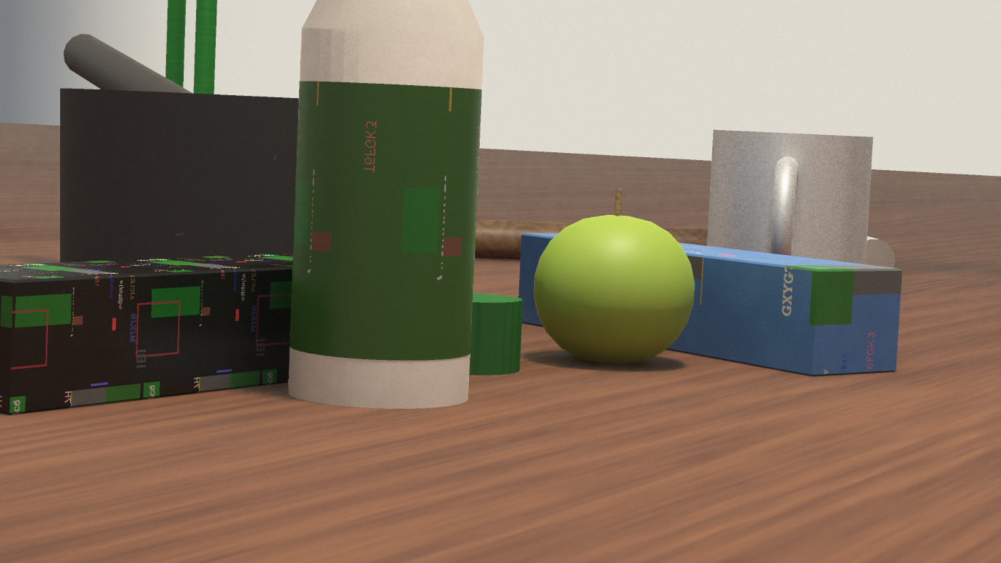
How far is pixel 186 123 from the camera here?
753 mm

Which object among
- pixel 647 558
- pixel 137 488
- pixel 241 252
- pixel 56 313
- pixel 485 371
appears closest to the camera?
pixel 647 558

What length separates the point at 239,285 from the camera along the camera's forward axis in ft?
2.074

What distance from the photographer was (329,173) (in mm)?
607

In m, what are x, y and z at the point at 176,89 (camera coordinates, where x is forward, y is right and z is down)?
(0.919, -0.151, -0.089)

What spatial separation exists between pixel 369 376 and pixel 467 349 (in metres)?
0.037

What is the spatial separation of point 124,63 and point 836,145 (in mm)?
352

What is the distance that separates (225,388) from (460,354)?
0.251 feet

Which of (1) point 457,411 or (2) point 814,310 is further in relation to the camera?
(2) point 814,310

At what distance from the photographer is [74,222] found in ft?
2.599

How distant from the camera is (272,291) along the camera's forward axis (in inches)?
25.39

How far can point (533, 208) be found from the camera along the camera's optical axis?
2.058 metres

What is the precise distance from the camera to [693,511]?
467mm

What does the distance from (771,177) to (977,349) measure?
0.120 metres

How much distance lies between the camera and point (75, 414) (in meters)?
0.571

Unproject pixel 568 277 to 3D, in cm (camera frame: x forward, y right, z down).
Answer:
(72.5, 2.5, -0.1)

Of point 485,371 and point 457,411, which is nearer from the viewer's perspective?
point 457,411

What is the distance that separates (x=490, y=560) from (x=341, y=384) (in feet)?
0.691

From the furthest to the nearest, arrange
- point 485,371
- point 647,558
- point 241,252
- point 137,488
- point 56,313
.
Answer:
point 241,252 → point 485,371 → point 56,313 → point 137,488 → point 647,558

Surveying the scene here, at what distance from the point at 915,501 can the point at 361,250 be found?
195 mm

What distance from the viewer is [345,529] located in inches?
16.89

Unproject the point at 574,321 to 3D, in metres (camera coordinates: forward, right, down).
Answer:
(0.725, 0.027, 0.015)

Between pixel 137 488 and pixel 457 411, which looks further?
pixel 457 411
